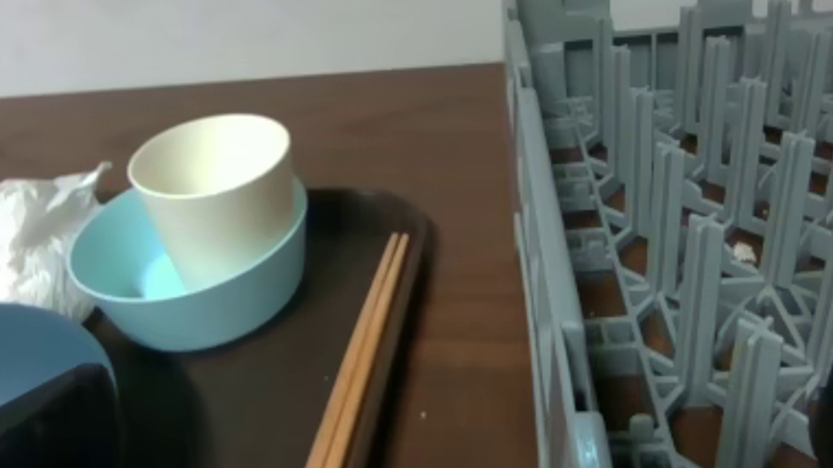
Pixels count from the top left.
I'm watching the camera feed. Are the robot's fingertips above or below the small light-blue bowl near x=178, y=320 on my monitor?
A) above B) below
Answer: B
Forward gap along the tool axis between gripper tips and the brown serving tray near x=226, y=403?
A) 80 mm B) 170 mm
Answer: B
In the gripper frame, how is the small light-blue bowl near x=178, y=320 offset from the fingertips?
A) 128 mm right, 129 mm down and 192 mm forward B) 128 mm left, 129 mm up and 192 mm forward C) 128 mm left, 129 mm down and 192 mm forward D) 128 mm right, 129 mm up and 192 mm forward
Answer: C
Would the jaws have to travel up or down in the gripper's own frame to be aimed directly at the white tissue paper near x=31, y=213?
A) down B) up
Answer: A
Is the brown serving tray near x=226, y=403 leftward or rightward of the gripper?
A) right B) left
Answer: B
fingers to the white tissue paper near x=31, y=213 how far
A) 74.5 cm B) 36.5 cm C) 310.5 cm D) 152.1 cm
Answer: B
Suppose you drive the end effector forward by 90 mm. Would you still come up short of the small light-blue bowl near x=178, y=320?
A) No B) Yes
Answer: B
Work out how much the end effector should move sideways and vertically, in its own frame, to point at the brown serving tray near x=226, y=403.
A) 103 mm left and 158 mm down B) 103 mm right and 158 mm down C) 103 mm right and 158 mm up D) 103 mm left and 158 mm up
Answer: A
